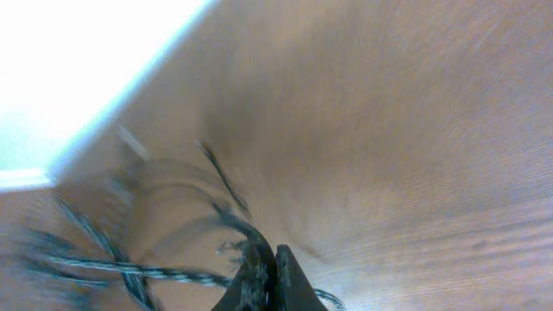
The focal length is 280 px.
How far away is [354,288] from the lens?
296 mm

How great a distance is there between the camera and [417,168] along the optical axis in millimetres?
257

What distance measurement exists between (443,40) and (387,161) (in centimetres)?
11.5

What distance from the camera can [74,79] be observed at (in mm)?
474

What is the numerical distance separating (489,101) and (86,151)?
716 millimetres

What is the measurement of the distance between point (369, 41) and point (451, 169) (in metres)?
0.14

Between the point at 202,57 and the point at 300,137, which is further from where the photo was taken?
the point at 202,57

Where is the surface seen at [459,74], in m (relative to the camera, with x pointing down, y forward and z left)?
(-0.067, 0.235, -0.156)

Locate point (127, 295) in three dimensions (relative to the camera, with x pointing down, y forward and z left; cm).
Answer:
(28.1, 55.3, 29.1)

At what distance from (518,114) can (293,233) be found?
240 mm

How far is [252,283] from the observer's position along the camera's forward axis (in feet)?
0.21

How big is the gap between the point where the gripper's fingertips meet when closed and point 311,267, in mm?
251

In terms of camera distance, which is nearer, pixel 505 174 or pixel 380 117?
pixel 505 174

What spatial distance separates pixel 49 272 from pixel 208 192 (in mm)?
514

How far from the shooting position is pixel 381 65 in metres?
0.27

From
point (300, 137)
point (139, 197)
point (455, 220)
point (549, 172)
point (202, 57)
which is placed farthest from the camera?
point (139, 197)

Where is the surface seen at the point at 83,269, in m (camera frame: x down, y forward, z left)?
(0.254, 0.614, 0.422)

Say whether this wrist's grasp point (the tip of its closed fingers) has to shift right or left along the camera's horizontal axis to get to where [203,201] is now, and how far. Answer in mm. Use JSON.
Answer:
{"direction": "left", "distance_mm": 105}

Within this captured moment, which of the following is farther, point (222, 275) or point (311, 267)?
point (222, 275)

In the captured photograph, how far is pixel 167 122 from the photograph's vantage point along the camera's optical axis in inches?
17.91

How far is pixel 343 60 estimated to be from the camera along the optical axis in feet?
0.95

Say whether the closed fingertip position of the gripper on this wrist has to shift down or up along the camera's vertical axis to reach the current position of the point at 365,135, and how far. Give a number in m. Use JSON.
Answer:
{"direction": "up", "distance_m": 0.054}

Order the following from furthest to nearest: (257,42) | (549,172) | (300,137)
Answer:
(257,42) > (300,137) > (549,172)

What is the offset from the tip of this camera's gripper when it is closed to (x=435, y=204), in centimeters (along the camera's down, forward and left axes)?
(1.0, 15.5, -14.5)

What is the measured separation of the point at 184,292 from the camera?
1.487 ft

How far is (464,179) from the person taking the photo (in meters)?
0.24

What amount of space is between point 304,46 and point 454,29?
0.469ft
